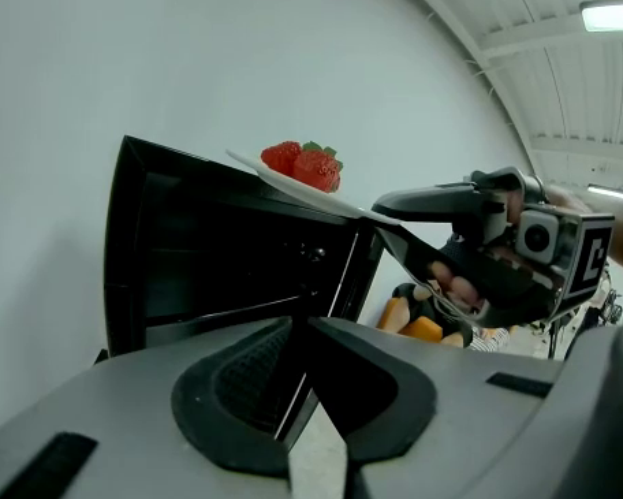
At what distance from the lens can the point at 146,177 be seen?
0.119 meters

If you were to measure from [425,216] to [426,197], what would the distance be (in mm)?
14

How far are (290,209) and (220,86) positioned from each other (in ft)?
2.563

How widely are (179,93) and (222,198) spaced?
79.1 cm

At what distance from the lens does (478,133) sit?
57.47 inches

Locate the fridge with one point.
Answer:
[217, 264]

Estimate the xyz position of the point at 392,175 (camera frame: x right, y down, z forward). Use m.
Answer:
(0.497, -0.434, 1.150)

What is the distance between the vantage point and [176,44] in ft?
1.528

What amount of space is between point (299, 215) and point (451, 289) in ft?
0.641

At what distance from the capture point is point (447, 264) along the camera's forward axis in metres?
0.128

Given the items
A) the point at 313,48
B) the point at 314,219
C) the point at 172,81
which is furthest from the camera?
the point at 313,48

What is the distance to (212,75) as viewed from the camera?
59.3 cm

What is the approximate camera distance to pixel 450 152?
133.4cm

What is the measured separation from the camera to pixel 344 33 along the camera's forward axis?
0.729 metres

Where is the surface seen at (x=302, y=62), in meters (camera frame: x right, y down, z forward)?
(-0.031, -0.857, 0.716)

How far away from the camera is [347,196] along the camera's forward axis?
1.060 meters

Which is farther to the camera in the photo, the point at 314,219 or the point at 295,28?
the point at 295,28

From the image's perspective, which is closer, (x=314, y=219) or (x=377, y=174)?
(x=314, y=219)
